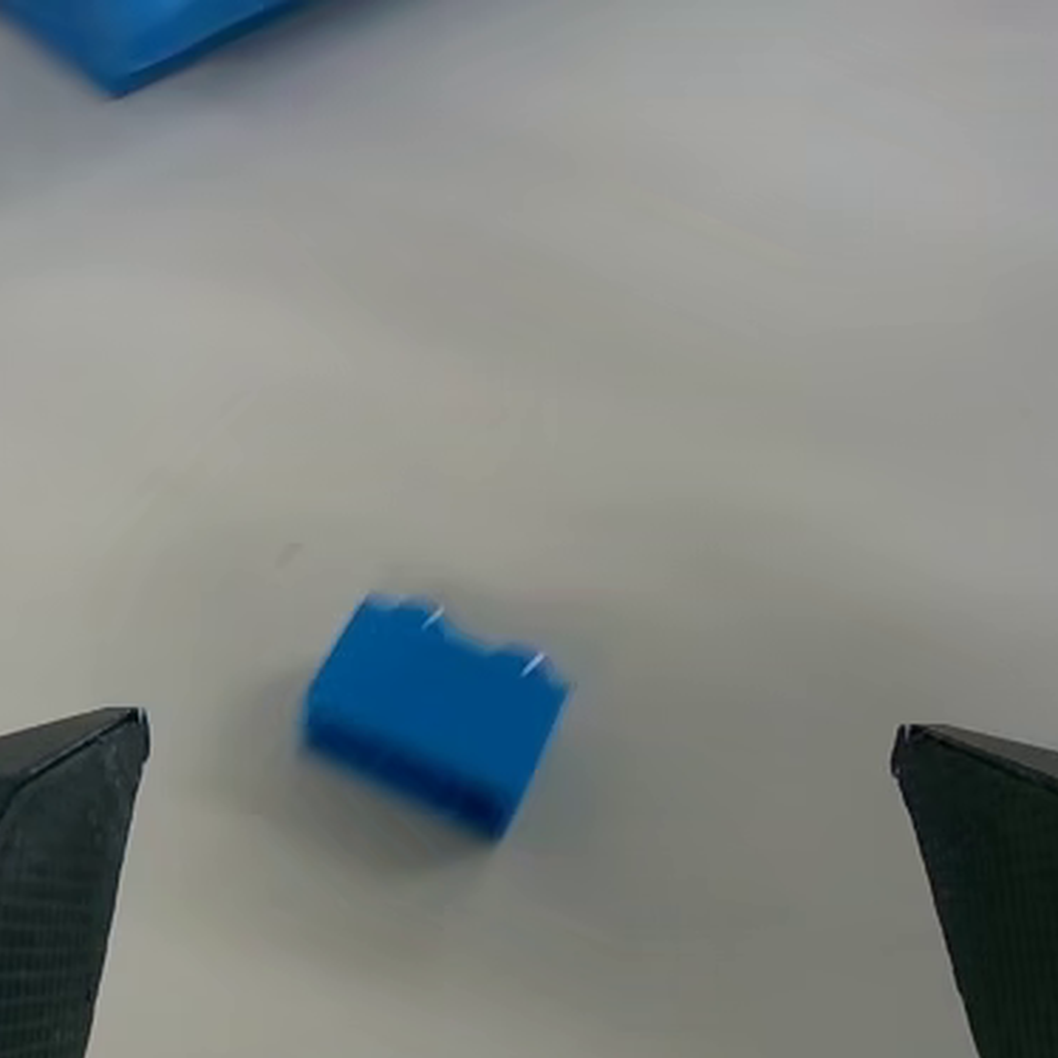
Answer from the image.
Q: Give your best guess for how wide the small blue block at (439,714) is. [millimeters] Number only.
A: 23
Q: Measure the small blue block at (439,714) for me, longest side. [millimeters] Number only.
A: 33
